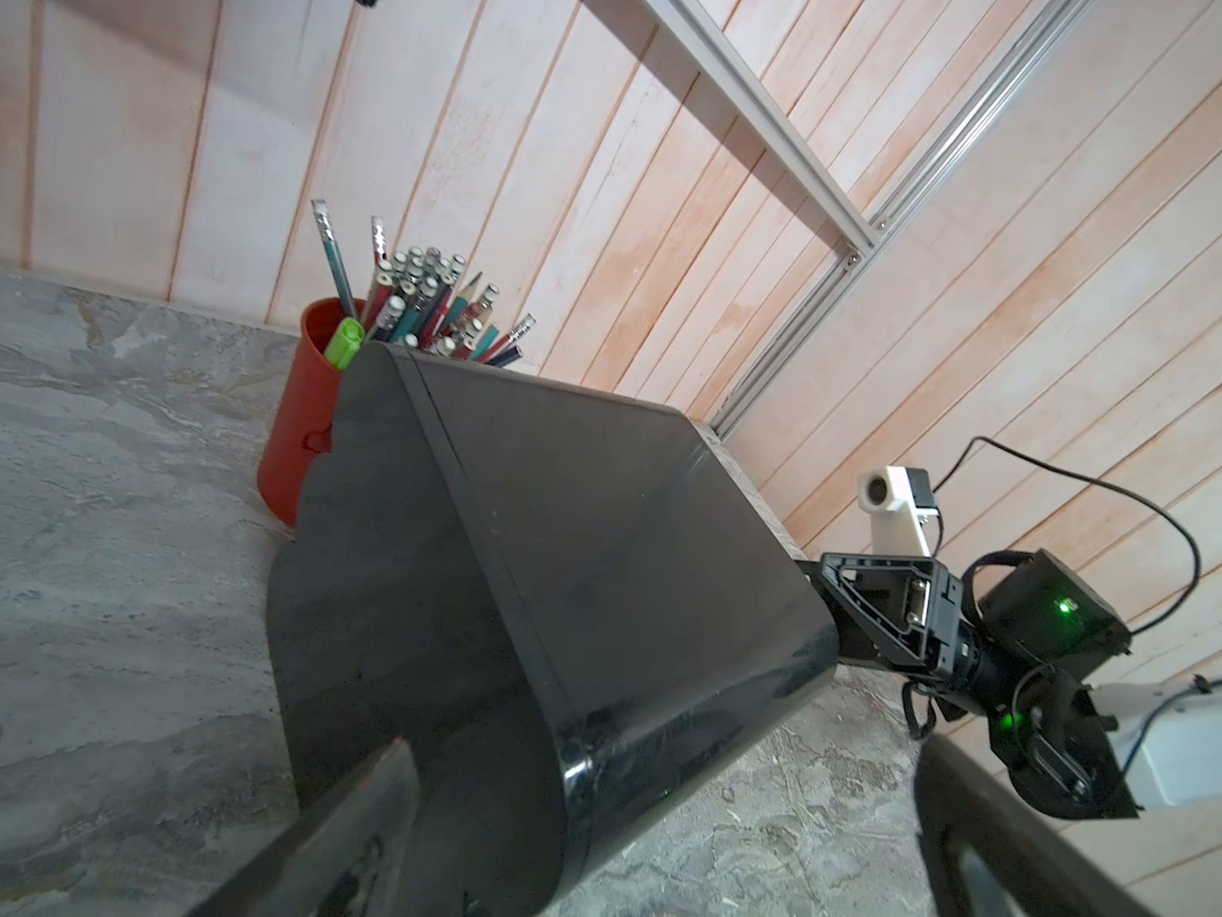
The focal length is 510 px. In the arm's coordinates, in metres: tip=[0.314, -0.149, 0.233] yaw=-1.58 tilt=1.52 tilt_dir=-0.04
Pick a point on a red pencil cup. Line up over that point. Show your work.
Red pencil cup: at (291, 445)
Going straight down, the gripper lands: below the picture
Error right in the picture ~ -0.153 m
Error up in the picture ~ 0.207 m
Picture right, in the arm's axes = (cos(yaw), sin(yaw)) = (cos(-1.58), sin(-1.58)) = (-0.009, -1.000)
Picture up, in the arm's axes = (-sin(yaw), cos(yaw)) = (1.000, -0.009)
Move = error right * picture right + error up * picture up = -0.153 * (-0.009, -1.000) + 0.207 * (1.000, -0.009) = (0.208, 0.151) m
Target = tip + move = (0.314, -0.149) + (0.208, 0.151) = (0.522, 0.002) m
Length of the move = sqrt(0.208**2 + 0.151**2) = 0.257 m
Lined up before the move (within 0.02 m)? 0.257 >= 0.02, so no
